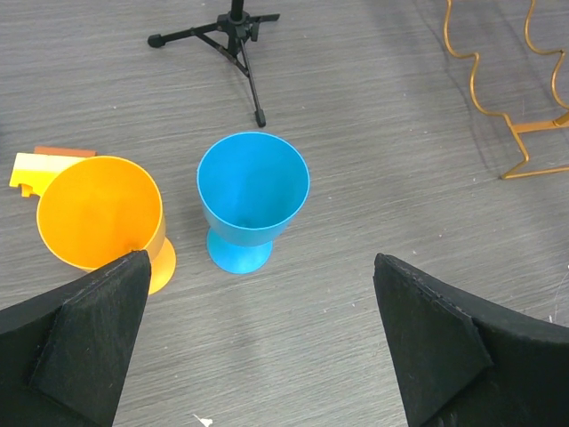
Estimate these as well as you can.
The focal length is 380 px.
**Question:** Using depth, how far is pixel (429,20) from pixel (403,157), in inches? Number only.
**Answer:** 10.4

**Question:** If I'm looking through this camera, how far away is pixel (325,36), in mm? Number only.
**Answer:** 568

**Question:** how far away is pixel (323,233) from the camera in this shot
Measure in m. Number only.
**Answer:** 0.462

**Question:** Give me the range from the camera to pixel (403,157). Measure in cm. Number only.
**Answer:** 52.1

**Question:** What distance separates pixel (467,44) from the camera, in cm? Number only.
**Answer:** 61.5

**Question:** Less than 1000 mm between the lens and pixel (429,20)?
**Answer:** Yes

